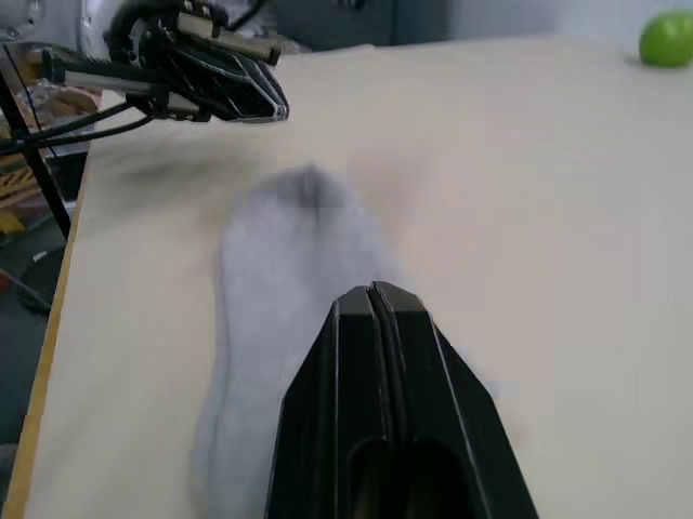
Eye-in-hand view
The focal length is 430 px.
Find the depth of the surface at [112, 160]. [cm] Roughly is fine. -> 32
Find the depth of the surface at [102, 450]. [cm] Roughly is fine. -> 14
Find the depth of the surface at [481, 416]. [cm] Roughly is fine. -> 6
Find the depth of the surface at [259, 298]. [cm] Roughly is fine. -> 18
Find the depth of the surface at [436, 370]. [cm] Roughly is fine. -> 7
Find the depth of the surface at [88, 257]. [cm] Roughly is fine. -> 22
